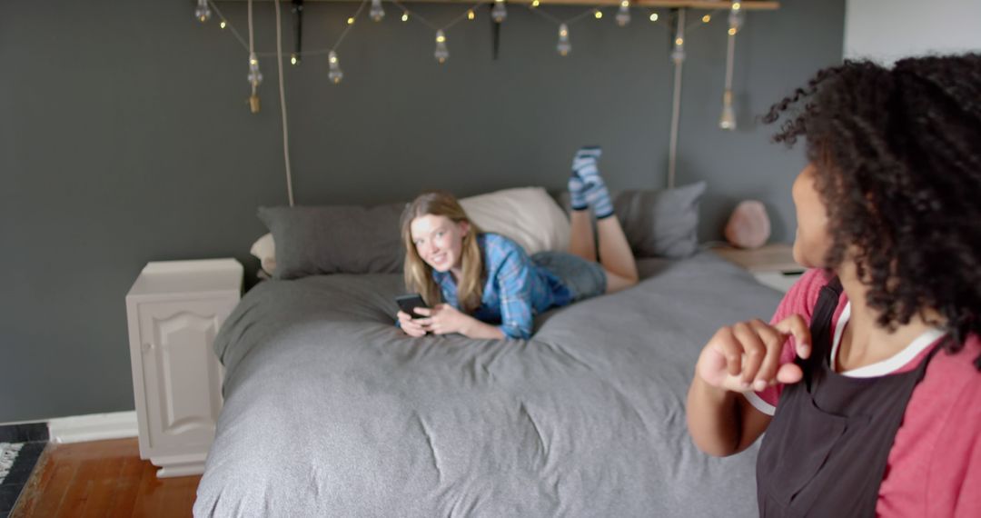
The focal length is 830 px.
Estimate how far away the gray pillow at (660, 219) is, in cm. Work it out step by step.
Opposite edges: (615, 211), (699, 211)
Actual size: about 30.6 cm
Size in the image = 699 - 615 = 84 px
Depth = focal length * actual size / size in the image = 830 * 30.6 / 84 = 302.4 cm
